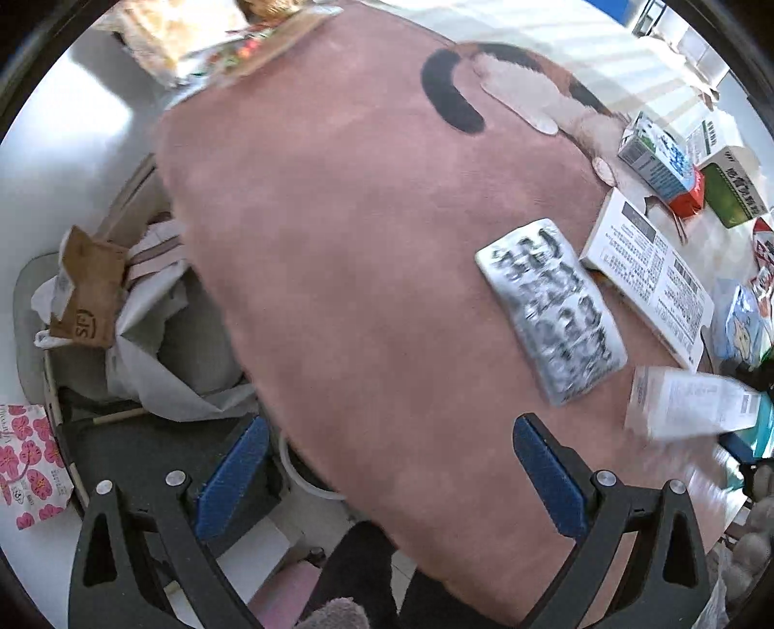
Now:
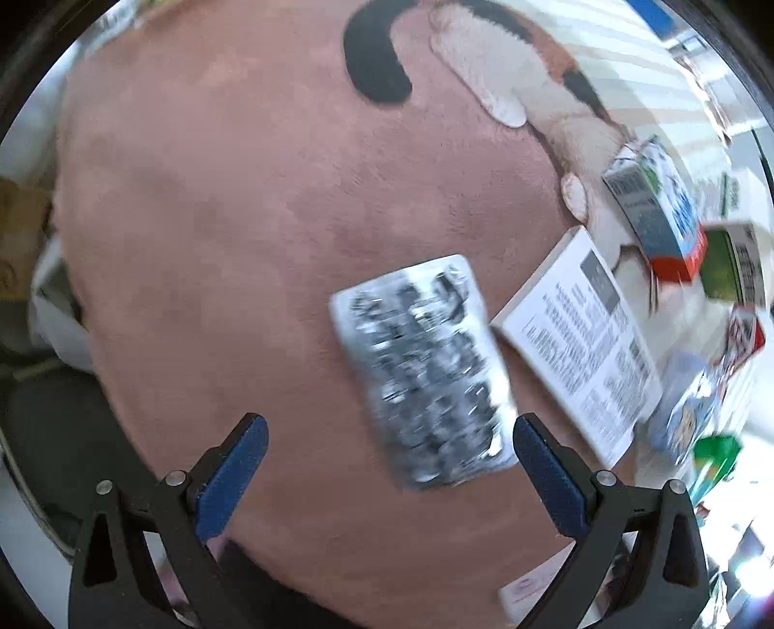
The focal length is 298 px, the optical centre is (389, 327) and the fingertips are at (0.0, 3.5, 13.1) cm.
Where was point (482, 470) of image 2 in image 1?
[604, 372]
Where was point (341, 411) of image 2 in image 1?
[497, 335]
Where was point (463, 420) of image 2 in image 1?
[581, 326]
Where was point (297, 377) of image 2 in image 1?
[461, 314]
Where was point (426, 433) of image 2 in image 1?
[558, 343]
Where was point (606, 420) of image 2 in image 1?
[678, 324]
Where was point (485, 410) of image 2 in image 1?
[593, 318]
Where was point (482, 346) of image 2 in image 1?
[578, 272]
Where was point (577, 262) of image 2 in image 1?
[619, 210]
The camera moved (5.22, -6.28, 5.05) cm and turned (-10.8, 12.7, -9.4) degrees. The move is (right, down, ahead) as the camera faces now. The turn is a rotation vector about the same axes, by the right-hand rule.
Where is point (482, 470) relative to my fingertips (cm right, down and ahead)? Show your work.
Same point in image 1: (604, 372)
Lens distortion: significant, but it mostly cancels in the depth
With the camera's turn undone = (604, 372) rotated by (10.8, -12.7, 9.4) degrees = (509, 339)
Shift in y = 339 − 470 = -131 px
Pixels from centre = 339 − 327 = 12 px
Depth = (focal length × move down − pixels from centre × move ahead) ÷ shift = (298 × (-6.28) − 12 × 5.05) ÷ (-131) = (-1871.44 − 60.6) ÷ (-131) = -1932.04 ÷ (-131) = 14.7 cm
Right of the camera ≈ 5.2 cm
Down from the camera ≈ 8.0 cm
From the fingertips = (right, down, depth) − fingertips = (5.2, 8.0, 14.7) − (0.0, 3.5, 13.1) = (5.2, 4.5, 1.6) cm
Between the fingers? no
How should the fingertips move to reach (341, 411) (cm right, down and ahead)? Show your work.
Same point in image 1: (497, 335)
Lens distortion: small
With the camera's turn undone = (497, 335) rotated by (10.8, -12.7, 9.4) degrees = (429, 291)
Shift in y = 291 − 411 = -120 px
Pixels from centre = 291 − 327 = -36 px
Depth = (focal length × move down − pixels from centre × move ahead) ÷ shift = (298 × (-6.28) − (-36) × 5.05) ÷ (-120) = (-1871.44 − (-181.8)) ÷ (-120) = -1689.64 ÷ (-120) = 14.1 cm
Right of the camera = (x − centre x) × depth ÷ focal length = (341 − 389) × 14.1 ÷ 298 = -2.3 cm
Down from the camera = (y − centre y) × depth ÷ focal length = (411 − 327) × 14.1 ÷ 298 = 4.0 cm
From the fingertips = (right, down, depth) − fingertips = (-2.3, 4.0, 14.1) − (0.0, 3.5, 13.1) = (-2.3, 0.5, 1.0) cm
Between the fingers? maybe
